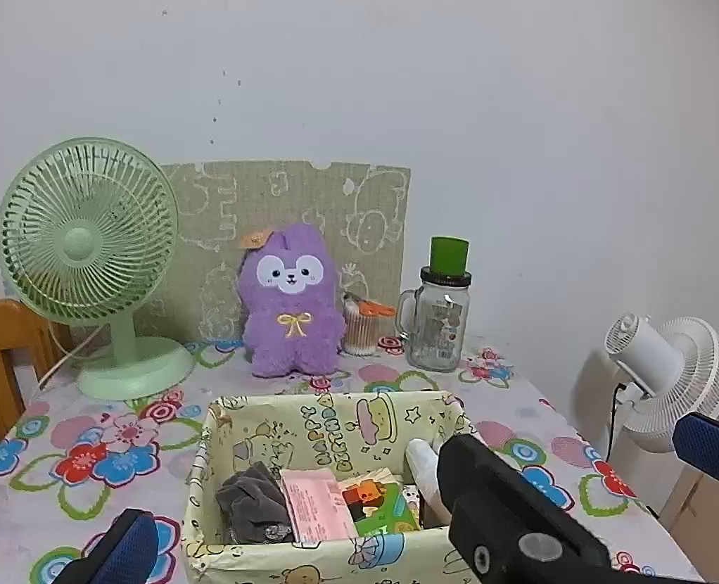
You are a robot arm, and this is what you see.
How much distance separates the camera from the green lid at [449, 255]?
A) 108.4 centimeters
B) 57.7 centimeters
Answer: B
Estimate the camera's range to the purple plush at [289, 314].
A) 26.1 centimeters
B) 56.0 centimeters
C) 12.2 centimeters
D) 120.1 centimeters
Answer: B
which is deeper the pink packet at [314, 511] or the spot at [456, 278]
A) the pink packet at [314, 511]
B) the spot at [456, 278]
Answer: B
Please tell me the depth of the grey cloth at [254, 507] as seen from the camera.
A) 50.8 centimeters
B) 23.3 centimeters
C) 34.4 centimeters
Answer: B
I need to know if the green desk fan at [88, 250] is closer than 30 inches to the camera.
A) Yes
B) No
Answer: A
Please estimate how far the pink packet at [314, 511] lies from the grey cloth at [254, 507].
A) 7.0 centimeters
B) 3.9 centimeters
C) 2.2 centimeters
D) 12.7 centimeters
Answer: B
